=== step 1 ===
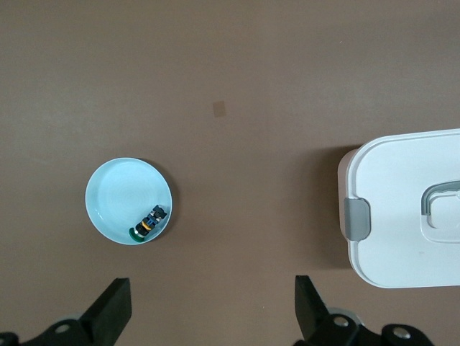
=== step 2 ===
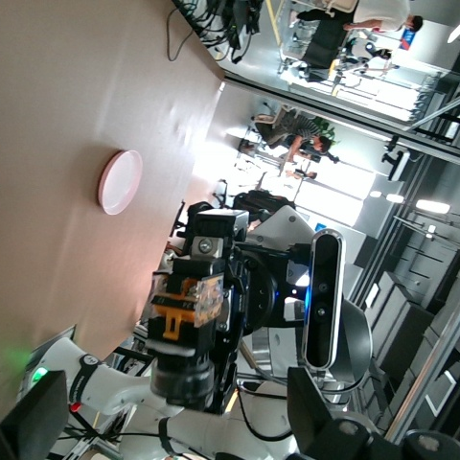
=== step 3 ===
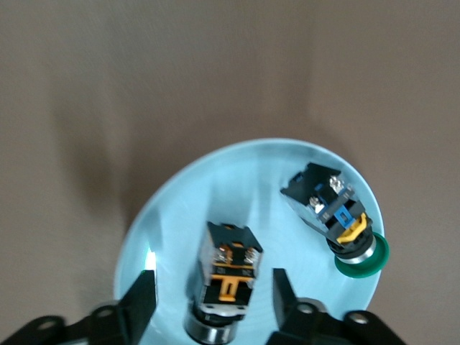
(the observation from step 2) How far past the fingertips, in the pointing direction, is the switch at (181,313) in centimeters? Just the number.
3.9
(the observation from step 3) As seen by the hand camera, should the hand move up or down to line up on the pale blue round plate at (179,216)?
up
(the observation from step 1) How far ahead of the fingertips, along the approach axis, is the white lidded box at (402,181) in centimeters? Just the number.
24.8
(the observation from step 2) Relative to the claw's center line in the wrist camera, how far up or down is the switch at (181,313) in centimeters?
1.6 up
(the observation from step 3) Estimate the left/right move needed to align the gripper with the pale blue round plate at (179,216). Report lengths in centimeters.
2.2 left
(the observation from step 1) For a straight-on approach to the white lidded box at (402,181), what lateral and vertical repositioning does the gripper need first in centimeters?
26.1 right; 3.3 up
